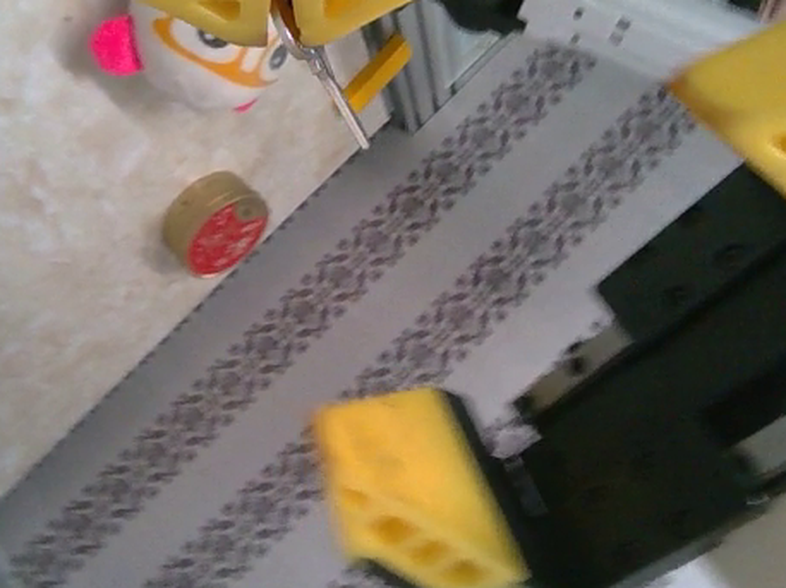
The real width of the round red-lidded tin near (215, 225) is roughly 9.2cm.
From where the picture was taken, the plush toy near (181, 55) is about 41.2cm away.
